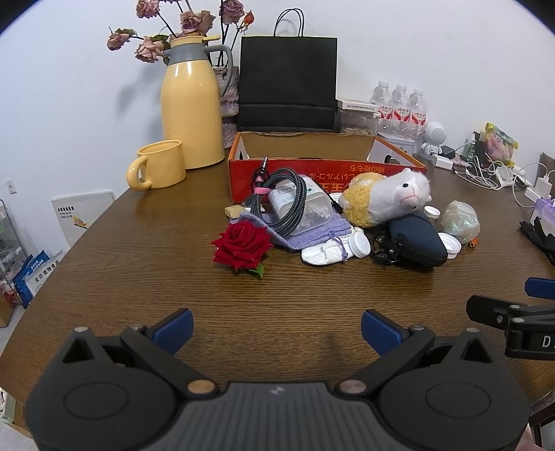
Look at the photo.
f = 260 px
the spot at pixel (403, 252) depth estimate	26 centimetres
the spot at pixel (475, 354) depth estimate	7 centimetres
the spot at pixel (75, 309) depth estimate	22 centimetres
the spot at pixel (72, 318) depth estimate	20 centimetres
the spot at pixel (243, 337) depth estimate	21 centimetres
